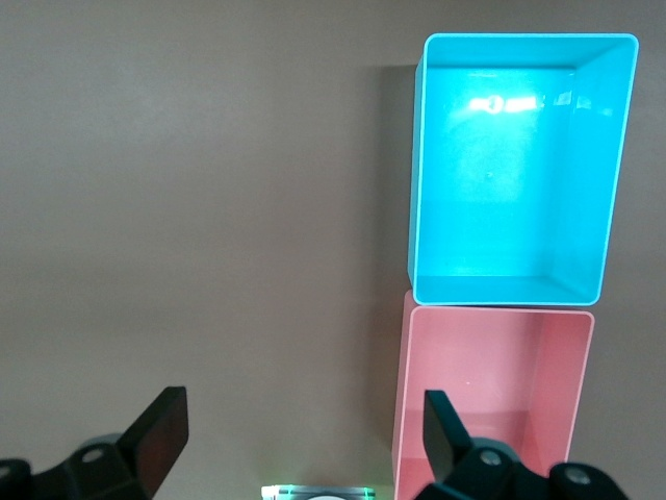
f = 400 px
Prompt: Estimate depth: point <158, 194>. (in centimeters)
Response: 58.9 cm

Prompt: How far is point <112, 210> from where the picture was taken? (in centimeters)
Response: 59.4 cm

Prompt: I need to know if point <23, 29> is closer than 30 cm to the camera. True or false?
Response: false

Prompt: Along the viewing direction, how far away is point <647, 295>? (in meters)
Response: 0.616 m

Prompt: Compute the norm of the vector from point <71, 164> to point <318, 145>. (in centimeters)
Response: 36.1 cm

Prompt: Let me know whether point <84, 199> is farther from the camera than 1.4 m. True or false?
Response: false

